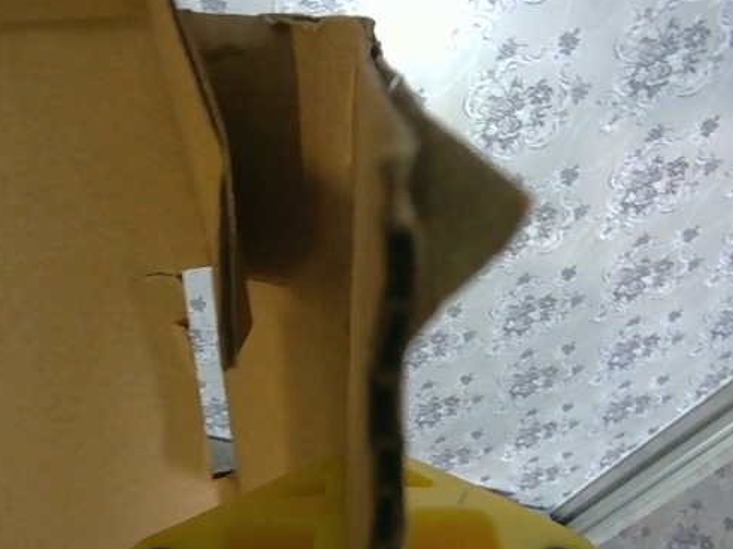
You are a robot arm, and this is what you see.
(1) If you measured from the camera, how much farther would the point at x=485, y=448 be than the point at x=678, y=66? No need to be exact.
Solution: about 24 centimeters
(2) Along the viewing direction, how far away is the point at x=514, y=267? No need to be exact.
Solution: about 42 centimeters
(3) quick q: the point at x=411, y=431 under 30 centimeters from the cam?
Solution: no
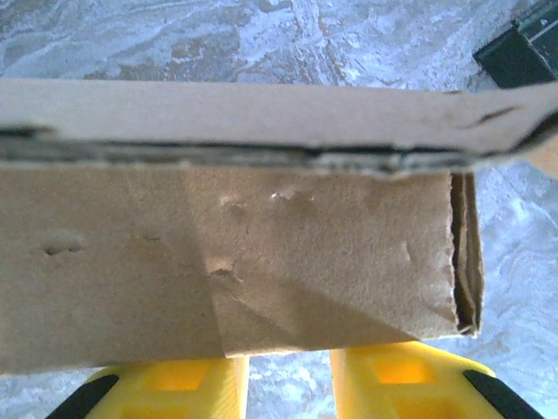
(4) Along the viewing direction, how far away is the point at x=198, y=74? No need to be exact.
Solution: about 24 centimeters
(5) quick q: the point at x=270, y=363 under 10 centimeters from the cam?
Solution: no
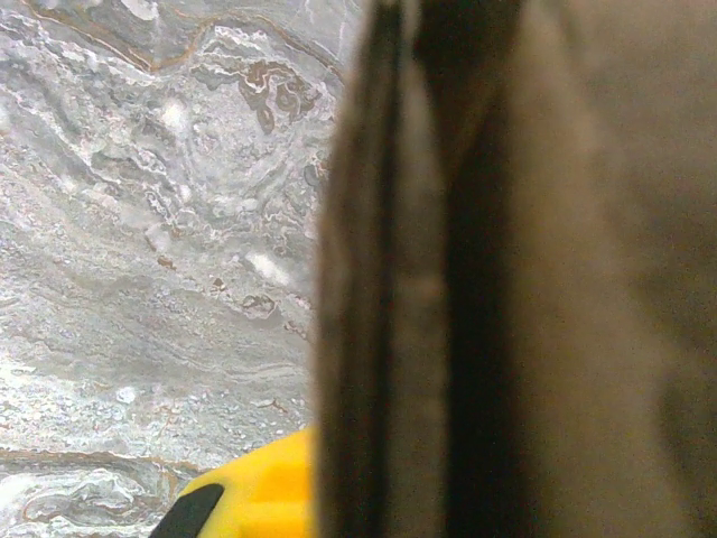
(6) Along the viewing direction, how far away is the point at x=276, y=194? No need to be exact.
Solution: about 30 centimeters
(7) quick q: the point at x=71, y=86 under 60 centimeters from the cam?
Solution: yes
